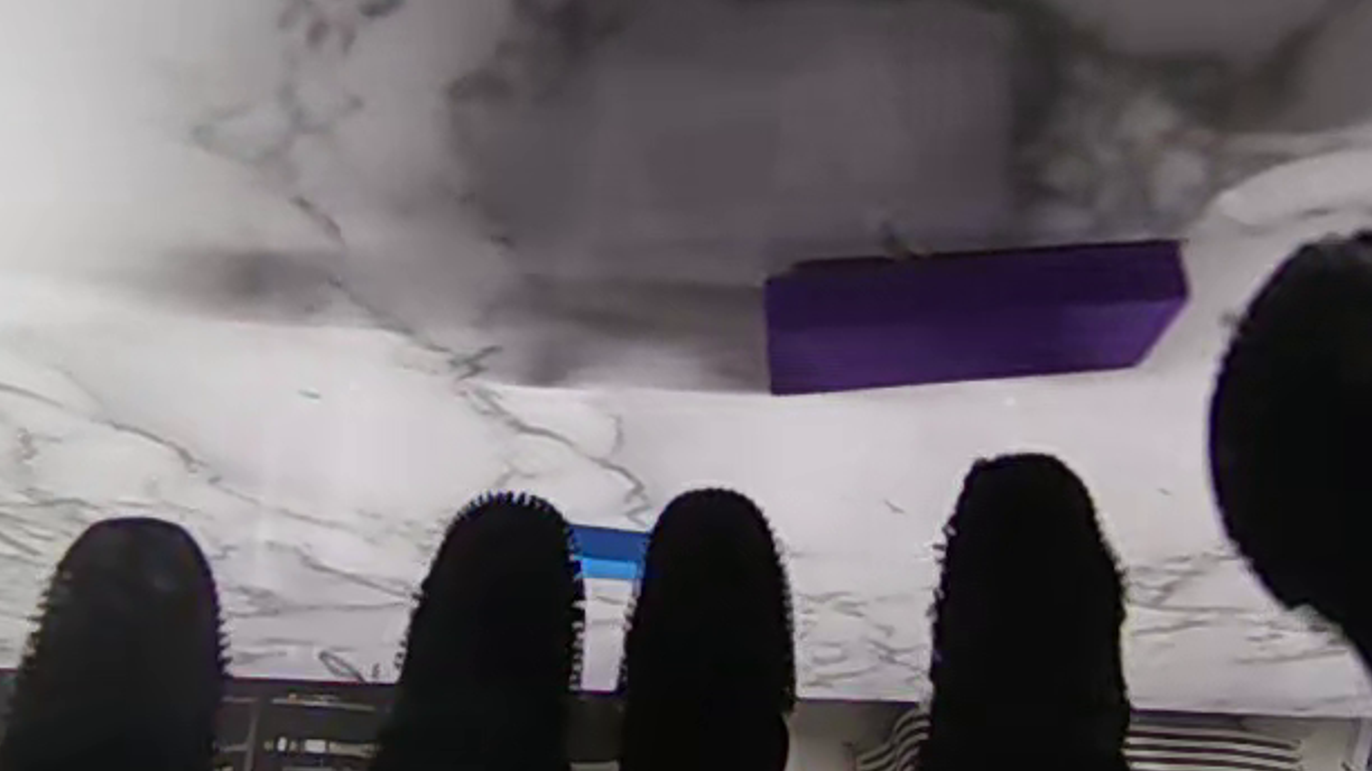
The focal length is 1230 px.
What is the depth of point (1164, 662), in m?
0.464
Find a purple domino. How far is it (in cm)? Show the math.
Position in the image: (967, 312)
Opposite edges: (766, 330), (1186, 301)
Apparent size = √((1186 − 766)² + (330 − 301)²) = 421 px
True size ≈ 4.4 cm
Depth = focal length × true size / apparent size = 1230 × 4.4 / 421 = 12.9 cm
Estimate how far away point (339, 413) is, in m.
0.185
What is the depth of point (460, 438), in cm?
19.7
